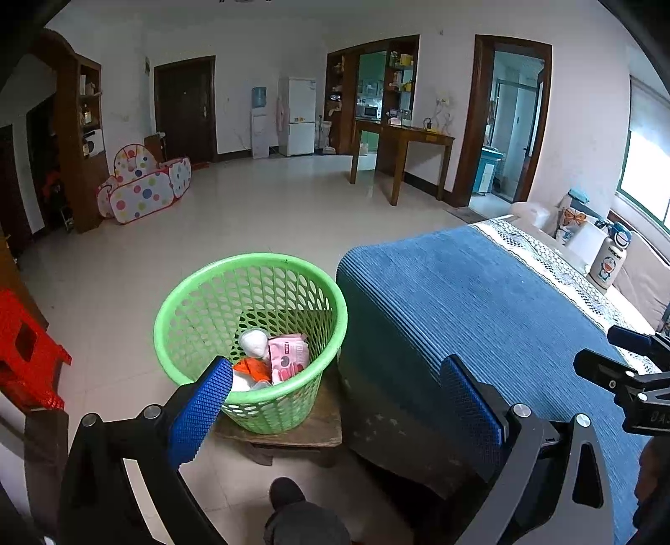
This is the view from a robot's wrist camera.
### What's the depth of the spot at (243, 415) in this frame?
0.29 m

### Which sits further from the lens, the spot at (342, 123) or the spot at (240, 432)?
The spot at (342, 123)

### Let me know the depth of the spot at (208, 124).
3.35 m

### Tell me if the spot at (240, 77) is beyond 6 m from the camera.
No

### depth of the spot at (410, 175)
3.00 m

### I'm checking: the spot at (498, 95) further than 1 m from the camera?
Yes

